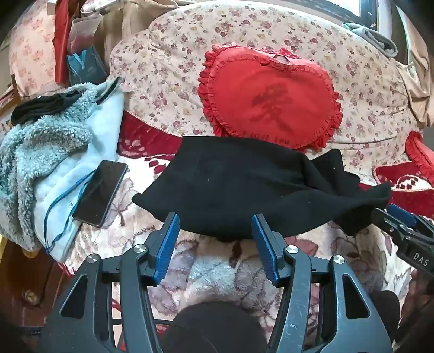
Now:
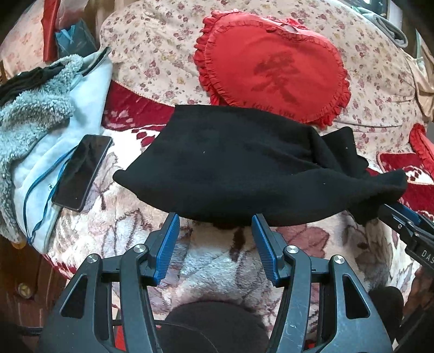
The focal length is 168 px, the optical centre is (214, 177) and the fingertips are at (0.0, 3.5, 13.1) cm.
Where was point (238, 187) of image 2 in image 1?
[236, 209]
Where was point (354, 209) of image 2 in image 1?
[342, 223]
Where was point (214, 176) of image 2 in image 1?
[219, 200]
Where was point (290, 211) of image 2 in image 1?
[284, 224]
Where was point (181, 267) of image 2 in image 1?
[188, 272]
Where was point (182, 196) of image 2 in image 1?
[190, 216]
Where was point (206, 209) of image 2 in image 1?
[210, 224]
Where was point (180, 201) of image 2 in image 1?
[189, 220]
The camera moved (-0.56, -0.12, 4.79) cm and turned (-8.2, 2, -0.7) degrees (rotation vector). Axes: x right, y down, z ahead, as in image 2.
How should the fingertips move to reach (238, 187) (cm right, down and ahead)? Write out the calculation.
Match in image 1: (236, 209)
Lens distortion: small
Without the rotation = (236, 209) rotated by (8.2, -2, 0.7) degrees = (229, 185)
Parallax in x = 229 - 238 = -9 px, too small to triangulate
Depth: about 19.5 cm
Right of the camera = (x - centre x) * depth / focal length = (238 - 214) * 19.5 / 168 = 2.8 cm
Down from the camera = (y - centre y) * depth / focal length = (187 - 177) * 19.5 / 168 = 1.2 cm
Offset = (right, down, depth) - fingertips = (2.8, 1.2, 19.5) - (0.0, 3.5, 13.1) = (2.8, -2.3, 6.4) cm
Between the fingers? no
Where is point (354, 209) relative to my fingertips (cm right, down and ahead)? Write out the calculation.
Match in image 1: (342, 223)
Lens distortion: too large to triangulate
Depth: about 19.9 cm
Right of the camera: about 22.7 cm
Down from the camera: about 5.1 cm
Offset = (right, down, depth) - fingertips = (22.7, 5.1, 19.9) - (0.0, 3.5, 13.1) = (22.7, 1.6, 6.8) cm
Between the fingers? no
